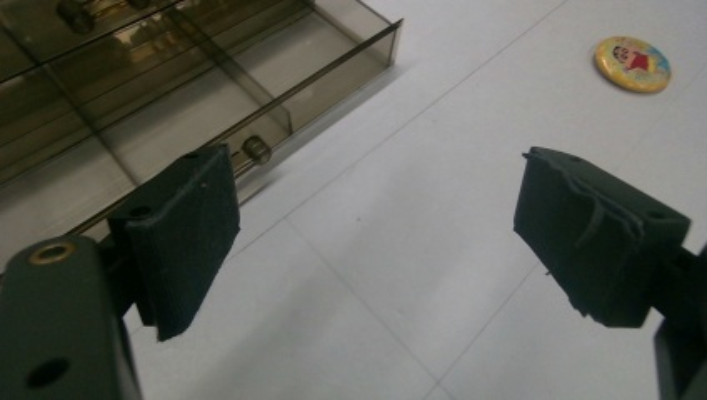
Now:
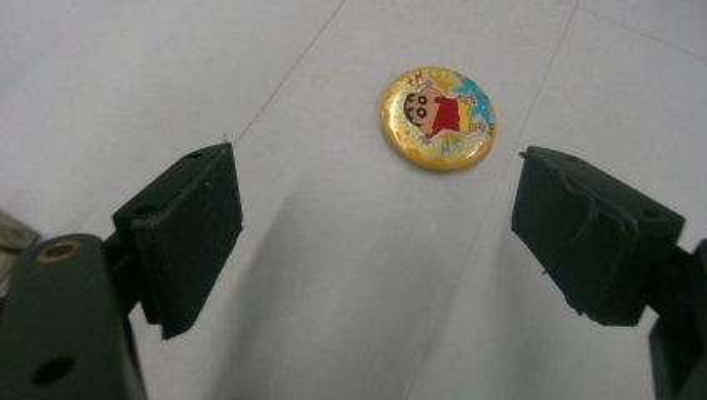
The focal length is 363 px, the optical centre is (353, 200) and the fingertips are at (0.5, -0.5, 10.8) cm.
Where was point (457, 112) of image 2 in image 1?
[647, 61]
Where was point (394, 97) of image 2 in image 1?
[606, 46]
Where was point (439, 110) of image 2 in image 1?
[635, 58]
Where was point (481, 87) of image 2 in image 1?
[663, 54]
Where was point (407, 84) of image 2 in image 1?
[615, 41]
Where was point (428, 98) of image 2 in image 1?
[629, 50]
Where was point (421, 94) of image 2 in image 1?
[624, 47]
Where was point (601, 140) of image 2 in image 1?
out of view
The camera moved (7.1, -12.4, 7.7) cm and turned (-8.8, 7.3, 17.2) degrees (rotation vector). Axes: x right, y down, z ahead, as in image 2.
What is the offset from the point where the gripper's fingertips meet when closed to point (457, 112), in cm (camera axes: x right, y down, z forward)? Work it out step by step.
Match in image 1: (647, 61)
Lens distortion: small
Corrected for the turn = (647, 61) rotated by (8.8, -7.3, -17.2) degrees = (539, -69)
Shift in y = -69 - 112 = -181 px
Pixels from centre = -69 - 200 = -269 px
Depth = (focal length · move down - pixels from centre · move ahead) / shift = (363 · (-12.4) - (-269) · 7.7) / (-181) = (-4501.2 - (-2071.3)) / (-181) = -2429.9 / (-181) = 13.4 cm
Right of the camera = (x - centre x) · depth / focal length = (457 - 353) · 13.4 / 363 = 3.8 cm
Down from the camera = (y - centre y) · depth / focal length = (112 - 200) · 13.4 / 363 = -3.2 cm
From the fingertips = (right, down, depth) - fingertips = (3.8, -3.2, 13.4) - (0.5, -0.5, 10.8) = (3.3, -2.7, 2.6) cm
Is that point where the fingertips would close? no
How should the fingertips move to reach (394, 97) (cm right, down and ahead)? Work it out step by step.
Match in image 1: (606, 46)
Lens distortion: small
Corrected for the turn = (606, 46) rotated by (8.8, -7.3, -17.2) degrees = (498, -75)
Shift in y = -75 - 97 = -172 px
Pixels from centre = -75 - 200 = -275 px
Depth = (focal length · move down - pixels from centre · move ahead) / shift = (363 · (-12.4) - (-275) · 7.7) / (-172) = (-4501.2 - (-2117.5)) / (-172) = -2383.7 / (-172) = 13.9 cm
Right of the camera = (x - centre x) · depth / focal length = (394 - 353) · 13.9 / 363 = 1.6 cm
Down from the camera = (y - centre y) · depth / focal length = (97 - 200) · 13.9 / 363 = -3.9 cm
From the fingertips = (right, down, depth) - fingertips = (1.6, -3.9, 13.9) - (0.5, -0.5, 10.8) = (1.1, -3.4, 3.1) cm
Is that point where the fingertips would close? no
